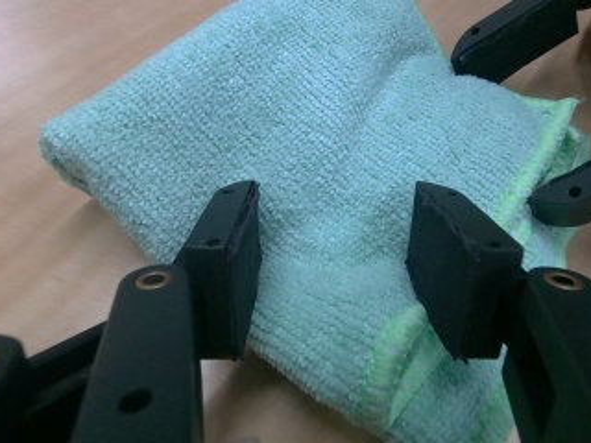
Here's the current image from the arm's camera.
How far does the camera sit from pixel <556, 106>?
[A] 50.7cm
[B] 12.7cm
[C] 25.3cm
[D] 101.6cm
[B]
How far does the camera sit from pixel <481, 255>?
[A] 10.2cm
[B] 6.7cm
[B]
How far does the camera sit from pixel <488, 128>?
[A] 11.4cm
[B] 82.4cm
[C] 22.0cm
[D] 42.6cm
[A]
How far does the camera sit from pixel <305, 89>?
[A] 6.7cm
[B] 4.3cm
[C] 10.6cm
[C]
